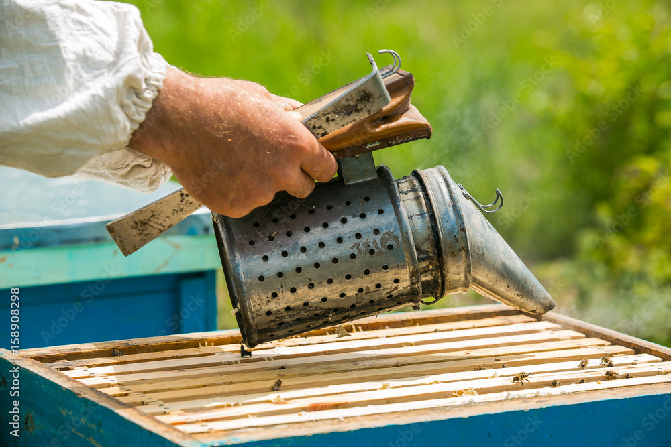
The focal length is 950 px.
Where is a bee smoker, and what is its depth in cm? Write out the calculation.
Position in the image: (354, 227)
Edges: (119, 247), (502, 204)
Apparent size = sqrt((502 - 119)^2 + (247 - 204)^2) = 385 px
Real size ≈ 27.8 cm
Depth = focal length * real size / apparent size = 950 * 27.8 / 385 = 68.6 cm
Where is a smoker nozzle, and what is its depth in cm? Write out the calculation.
Position in the image: (466, 245)
Edges: (402, 179), (537, 313)
Apparent size = sqrt((537 - 402)^2 + (313 - 179)^2) = 190 px
Real size ≈ 14.1 cm
Depth = focal length * real size / apparent size = 950 * 14.1 / 190 = 70.5 cm
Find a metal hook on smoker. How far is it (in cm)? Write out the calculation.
Position in the image: (480, 205)
Edges: (457, 185), (502, 206)
Apparent size = sqrt((502 - 457)^2 + (206 - 185)^2) = 50 px
Real size ≈ 3.7 cm
Depth = focal length * real size / apparent size = 950 * 3.7 / 50 = 70.3 cm
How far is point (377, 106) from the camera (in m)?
0.659
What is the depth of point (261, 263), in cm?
67.5
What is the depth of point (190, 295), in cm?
95.3
